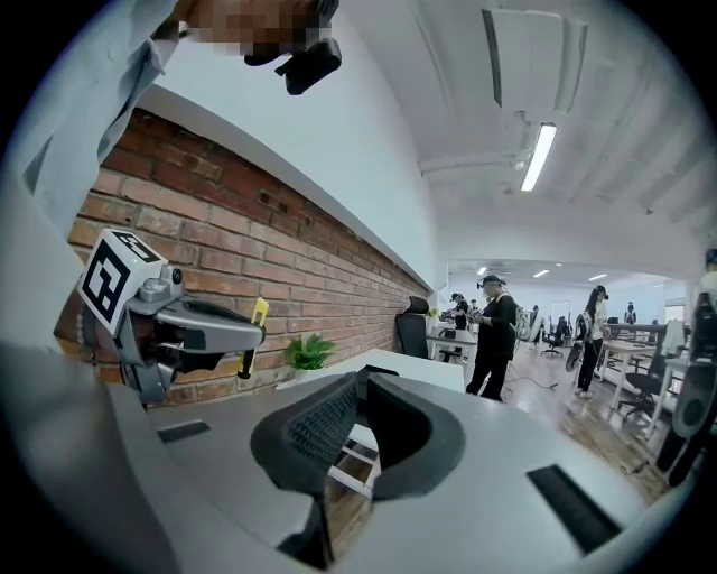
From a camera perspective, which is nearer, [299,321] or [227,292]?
[227,292]

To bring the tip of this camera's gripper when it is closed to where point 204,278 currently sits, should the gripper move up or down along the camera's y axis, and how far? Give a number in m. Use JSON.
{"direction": "up", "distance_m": 0.077}

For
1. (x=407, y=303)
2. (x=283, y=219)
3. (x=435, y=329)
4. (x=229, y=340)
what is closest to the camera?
(x=229, y=340)

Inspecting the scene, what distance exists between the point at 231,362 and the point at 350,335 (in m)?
0.646

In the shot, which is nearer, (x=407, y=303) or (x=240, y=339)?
(x=240, y=339)

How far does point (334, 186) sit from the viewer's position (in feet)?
1.864

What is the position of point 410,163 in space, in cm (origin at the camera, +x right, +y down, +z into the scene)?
(52.6, -132.2, 152.6)

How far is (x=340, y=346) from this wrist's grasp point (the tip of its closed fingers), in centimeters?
83.9

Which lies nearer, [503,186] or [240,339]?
[240,339]

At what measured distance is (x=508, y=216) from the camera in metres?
2.641

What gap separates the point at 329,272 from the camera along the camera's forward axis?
2.612ft

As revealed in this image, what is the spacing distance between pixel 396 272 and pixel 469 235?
2643mm

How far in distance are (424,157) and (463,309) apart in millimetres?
3290

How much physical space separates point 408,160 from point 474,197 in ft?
7.091

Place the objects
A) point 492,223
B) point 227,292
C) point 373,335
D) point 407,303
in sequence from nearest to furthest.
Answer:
point 227,292 → point 373,335 → point 407,303 → point 492,223

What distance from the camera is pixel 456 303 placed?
13.166 ft

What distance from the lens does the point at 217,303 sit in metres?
0.390

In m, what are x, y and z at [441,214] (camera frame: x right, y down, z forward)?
(1.799, -1.623, 3.394)

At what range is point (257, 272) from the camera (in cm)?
49.3

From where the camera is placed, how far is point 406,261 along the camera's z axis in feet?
4.533

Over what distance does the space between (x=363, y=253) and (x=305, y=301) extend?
1.720ft

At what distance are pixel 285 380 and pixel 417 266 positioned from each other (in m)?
1.584

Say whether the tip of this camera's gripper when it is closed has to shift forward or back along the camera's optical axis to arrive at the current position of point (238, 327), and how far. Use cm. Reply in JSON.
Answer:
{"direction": "forward", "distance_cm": 4.0}

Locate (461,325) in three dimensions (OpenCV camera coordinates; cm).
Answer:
(237.9, 90.4, 365.0)

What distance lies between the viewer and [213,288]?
37.9 cm

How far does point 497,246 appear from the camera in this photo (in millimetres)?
2814

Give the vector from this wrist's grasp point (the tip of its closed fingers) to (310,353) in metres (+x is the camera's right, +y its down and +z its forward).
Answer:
(-0.163, 0.171, 0.437)
